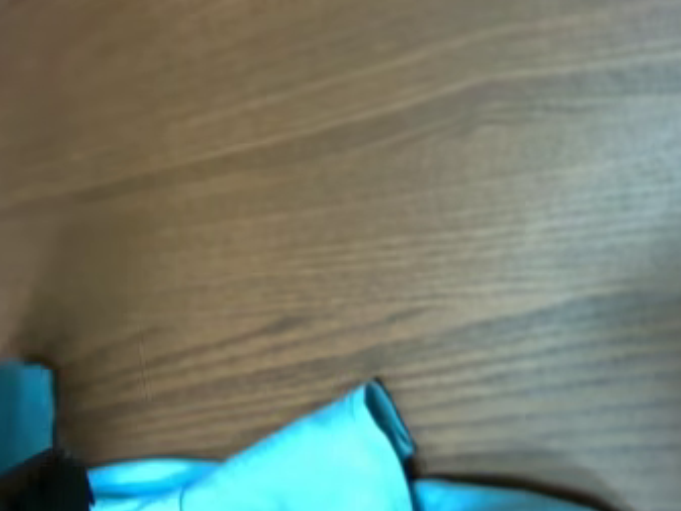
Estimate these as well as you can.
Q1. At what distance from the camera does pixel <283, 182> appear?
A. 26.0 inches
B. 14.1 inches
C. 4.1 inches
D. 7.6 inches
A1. B

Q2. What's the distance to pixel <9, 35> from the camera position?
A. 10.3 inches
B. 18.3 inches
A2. B

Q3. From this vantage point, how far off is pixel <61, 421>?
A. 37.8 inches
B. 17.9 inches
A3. B

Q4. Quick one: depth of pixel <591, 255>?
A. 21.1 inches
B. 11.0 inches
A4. B

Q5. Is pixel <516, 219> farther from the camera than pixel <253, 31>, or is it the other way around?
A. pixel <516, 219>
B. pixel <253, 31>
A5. B

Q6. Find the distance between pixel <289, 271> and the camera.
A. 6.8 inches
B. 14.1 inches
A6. B

